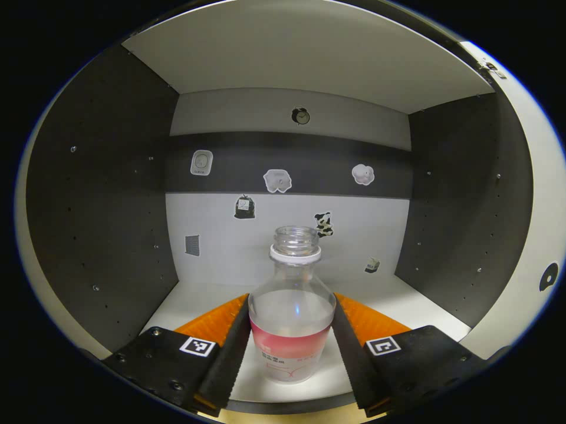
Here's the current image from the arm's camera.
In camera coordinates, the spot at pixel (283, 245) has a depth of 11.1 centimeters.
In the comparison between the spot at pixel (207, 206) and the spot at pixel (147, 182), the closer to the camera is the spot at pixel (147, 182).
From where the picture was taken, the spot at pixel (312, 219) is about 32.8 centimeters away.
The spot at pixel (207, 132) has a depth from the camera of 28.7 centimeters.
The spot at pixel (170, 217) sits 30.9 centimeters from the camera.
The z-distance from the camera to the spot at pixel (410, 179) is 32.4 centimeters.
